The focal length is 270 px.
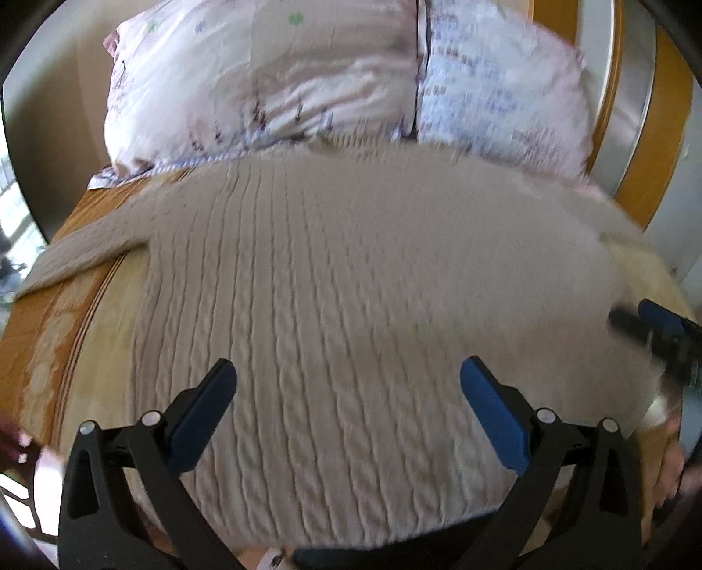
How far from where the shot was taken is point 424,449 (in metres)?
0.108

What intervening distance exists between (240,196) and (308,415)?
8.75 inches

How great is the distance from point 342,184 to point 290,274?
0.139 metres

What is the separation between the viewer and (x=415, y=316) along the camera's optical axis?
16.2cm

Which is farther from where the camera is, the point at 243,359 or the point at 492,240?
the point at 492,240

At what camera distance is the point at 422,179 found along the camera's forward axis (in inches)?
11.47

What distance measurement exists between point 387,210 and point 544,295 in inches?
6.26

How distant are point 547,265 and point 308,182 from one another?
257 mm

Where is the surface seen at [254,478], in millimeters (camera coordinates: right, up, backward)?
(-43, -87, -94)

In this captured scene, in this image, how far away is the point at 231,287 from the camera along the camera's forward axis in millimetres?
169

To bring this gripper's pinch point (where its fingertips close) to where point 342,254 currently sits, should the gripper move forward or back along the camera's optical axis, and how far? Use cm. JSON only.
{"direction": "forward", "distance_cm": 6.5}

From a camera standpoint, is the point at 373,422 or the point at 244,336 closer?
the point at 373,422

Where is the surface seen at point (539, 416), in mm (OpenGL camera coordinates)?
(59, -40, -61)

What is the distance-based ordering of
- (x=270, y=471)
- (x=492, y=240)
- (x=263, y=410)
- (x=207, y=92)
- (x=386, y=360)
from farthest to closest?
1. (x=207, y=92)
2. (x=492, y=240)
3. (x=386, y=360)
4. (x=263, y=410)
5. (x=270, y=471)

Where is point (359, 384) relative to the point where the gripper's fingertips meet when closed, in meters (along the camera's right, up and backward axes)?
(0.005, -0.015, 0.000)

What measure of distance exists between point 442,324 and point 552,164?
17.08 inches

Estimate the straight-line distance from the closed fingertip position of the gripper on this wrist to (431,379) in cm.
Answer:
4.7

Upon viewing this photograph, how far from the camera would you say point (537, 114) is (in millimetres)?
297

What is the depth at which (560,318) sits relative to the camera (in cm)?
16.3

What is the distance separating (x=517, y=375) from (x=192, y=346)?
194 mm

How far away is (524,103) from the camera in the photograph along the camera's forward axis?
0.292 metres

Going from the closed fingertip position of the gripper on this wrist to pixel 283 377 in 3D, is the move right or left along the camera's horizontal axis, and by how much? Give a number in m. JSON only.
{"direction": "left", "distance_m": 0.034}

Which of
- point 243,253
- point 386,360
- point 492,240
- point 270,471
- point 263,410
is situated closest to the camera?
point 270,471

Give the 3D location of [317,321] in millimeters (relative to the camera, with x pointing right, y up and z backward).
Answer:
(-19, -20, -156)

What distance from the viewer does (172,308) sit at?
0.508 ft

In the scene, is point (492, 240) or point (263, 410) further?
point (492, 240)

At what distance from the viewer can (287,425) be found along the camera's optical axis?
0.114 meters
